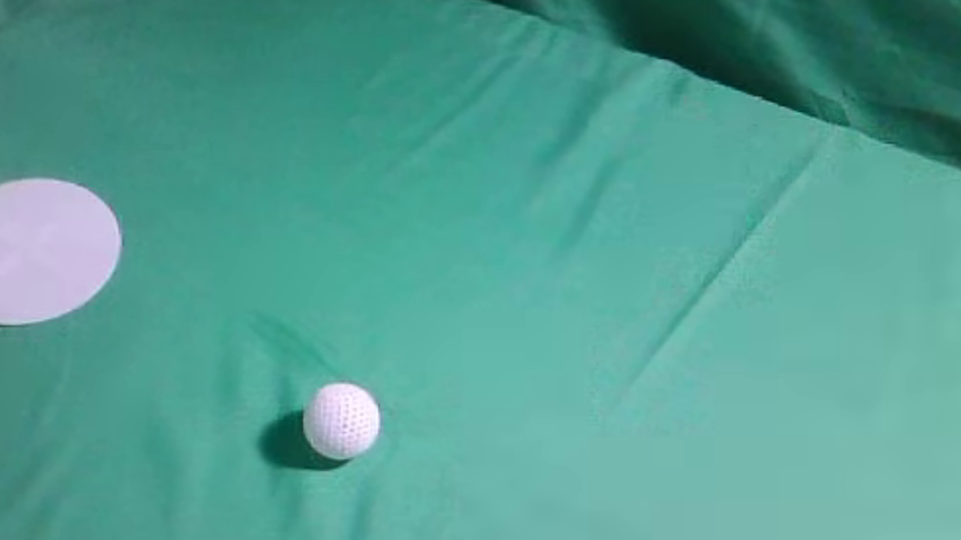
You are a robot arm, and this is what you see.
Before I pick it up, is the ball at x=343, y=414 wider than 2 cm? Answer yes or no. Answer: Yes
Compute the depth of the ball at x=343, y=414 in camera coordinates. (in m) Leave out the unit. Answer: 0.488
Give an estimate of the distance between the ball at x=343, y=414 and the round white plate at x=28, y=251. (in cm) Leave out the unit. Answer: 27.1
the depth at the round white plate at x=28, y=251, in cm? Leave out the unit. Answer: 63.4
